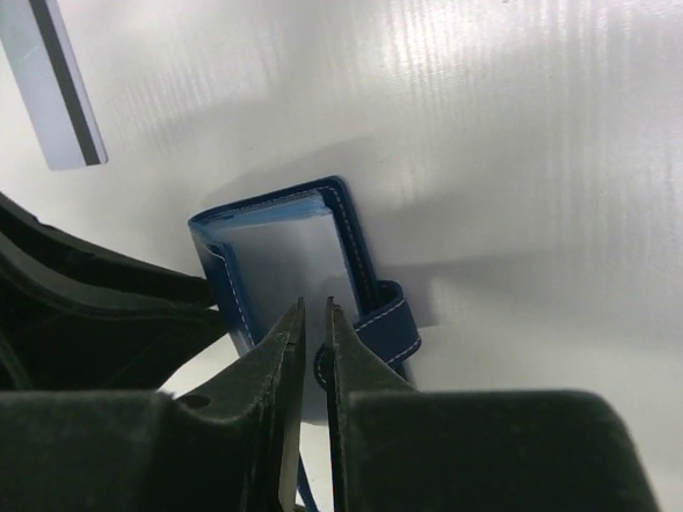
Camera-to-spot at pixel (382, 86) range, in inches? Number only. 5.7
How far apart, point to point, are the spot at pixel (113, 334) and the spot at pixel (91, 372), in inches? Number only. 0.6
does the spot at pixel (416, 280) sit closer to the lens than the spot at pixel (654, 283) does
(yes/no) no
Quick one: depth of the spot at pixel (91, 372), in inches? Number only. 6.2
